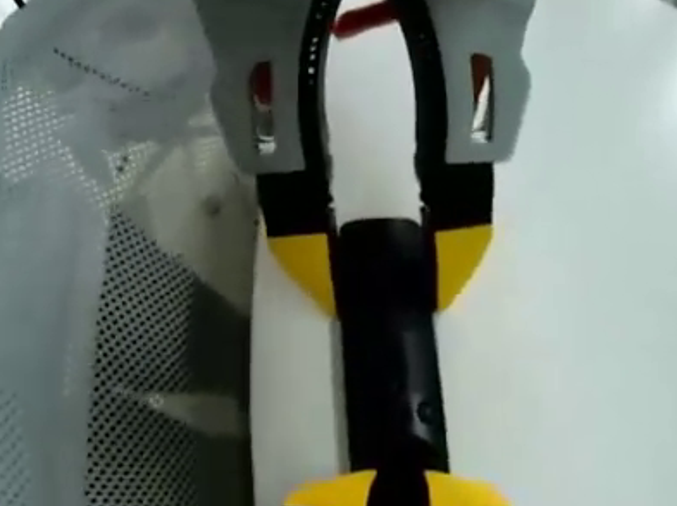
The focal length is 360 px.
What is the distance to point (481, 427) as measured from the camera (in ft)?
0.443

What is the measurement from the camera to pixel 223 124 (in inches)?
4.09

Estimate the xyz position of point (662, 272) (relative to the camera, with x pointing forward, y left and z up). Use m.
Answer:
(0.154, -0.191, -0.006)

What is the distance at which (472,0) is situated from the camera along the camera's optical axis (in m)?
0.075

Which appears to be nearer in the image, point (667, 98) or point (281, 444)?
point (281, 444)

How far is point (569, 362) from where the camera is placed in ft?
0.464

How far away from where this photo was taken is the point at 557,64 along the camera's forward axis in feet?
0.808

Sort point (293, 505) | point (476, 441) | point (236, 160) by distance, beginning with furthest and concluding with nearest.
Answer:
point (476, 441) > point (236, 160) > point (293, 505)

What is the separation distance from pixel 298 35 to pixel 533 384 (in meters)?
0.164

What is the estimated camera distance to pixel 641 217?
171 mm

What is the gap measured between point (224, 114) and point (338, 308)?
0.093 metres

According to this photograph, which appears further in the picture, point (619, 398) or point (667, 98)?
point (667, 98)

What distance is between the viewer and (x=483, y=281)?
6.51 inches

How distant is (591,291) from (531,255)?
3.9 centimetres

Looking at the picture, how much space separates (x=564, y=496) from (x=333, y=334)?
13.4 centimetres

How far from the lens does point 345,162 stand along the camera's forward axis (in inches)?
8.13

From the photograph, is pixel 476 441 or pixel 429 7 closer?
pixel 429 7

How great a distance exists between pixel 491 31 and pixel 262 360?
15.6 centimetres

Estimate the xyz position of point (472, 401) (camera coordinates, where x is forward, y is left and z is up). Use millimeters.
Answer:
(141, -58, -65)

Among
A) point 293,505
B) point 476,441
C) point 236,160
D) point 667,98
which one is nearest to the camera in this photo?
point 293,505

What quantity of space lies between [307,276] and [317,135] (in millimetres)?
55

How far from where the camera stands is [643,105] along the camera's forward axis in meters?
0.221

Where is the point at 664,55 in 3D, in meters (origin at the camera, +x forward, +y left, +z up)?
(0.271, -0.392, 0.276)
